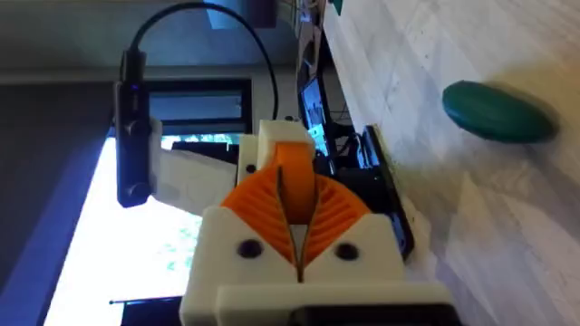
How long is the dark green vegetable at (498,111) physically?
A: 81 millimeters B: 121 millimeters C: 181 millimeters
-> A
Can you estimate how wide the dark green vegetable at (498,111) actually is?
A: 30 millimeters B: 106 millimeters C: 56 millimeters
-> A
